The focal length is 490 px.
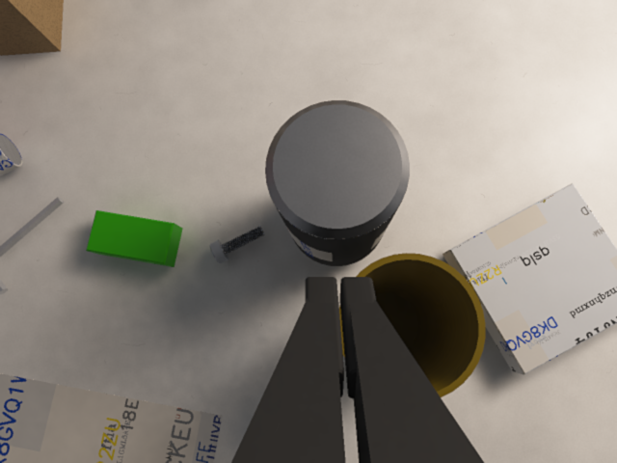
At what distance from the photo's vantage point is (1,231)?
1.155ft

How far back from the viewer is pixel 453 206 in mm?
337

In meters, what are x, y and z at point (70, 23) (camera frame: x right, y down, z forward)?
(-0.184, -0.161, 0.379)

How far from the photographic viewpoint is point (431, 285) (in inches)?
10.16

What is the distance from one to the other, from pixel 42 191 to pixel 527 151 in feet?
1.137

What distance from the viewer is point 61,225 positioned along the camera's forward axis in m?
0.350

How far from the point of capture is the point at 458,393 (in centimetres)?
31.5

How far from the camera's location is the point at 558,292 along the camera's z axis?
0.301 meters

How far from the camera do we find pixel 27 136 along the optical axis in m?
0.364

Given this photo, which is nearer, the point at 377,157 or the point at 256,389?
the point at 377,157

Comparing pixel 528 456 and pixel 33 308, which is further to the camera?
pixel 33 308

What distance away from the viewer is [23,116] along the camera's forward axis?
36.7cm

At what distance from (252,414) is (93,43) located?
297 millimetres

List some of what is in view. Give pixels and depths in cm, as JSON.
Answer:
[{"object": "box", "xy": [542, 279], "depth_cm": 30.3}, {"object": "can", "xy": [337, 179], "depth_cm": 21.9}, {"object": "block", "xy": [134, 238], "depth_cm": 32.4}, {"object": "hex key", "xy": [27, 230], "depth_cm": 34.6}, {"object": "cup", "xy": [431, 315], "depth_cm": 28.8}, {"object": "bolt", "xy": [233, 244], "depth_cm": 33.1}]

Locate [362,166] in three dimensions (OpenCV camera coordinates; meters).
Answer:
(0.024, -0.029, 0.219)

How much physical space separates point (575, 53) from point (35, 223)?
403mm

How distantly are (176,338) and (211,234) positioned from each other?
0.242ft

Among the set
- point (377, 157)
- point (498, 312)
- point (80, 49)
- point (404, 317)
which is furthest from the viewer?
point (80, 49)
